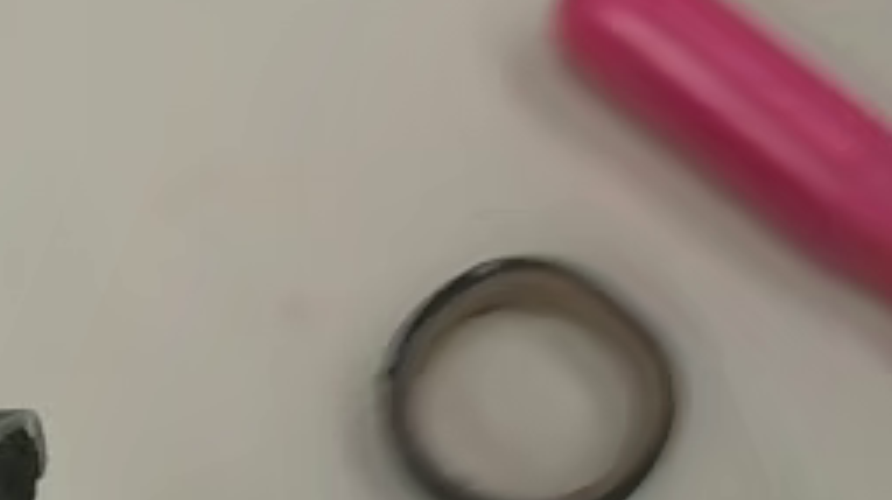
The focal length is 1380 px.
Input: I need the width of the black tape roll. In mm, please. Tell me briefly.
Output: It measures about 41 mm.
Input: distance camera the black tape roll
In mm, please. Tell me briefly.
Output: Roughly 211 mm.
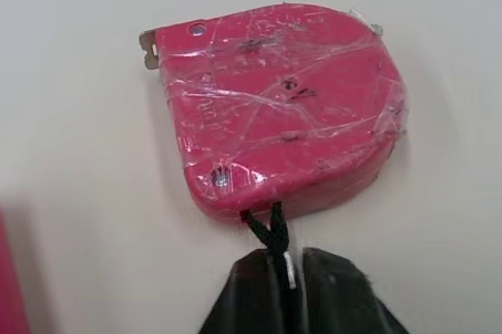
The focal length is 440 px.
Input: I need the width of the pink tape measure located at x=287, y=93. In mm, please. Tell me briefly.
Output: It measures about 55 mm.
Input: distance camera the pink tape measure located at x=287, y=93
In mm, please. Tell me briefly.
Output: Roughly 103 mm.
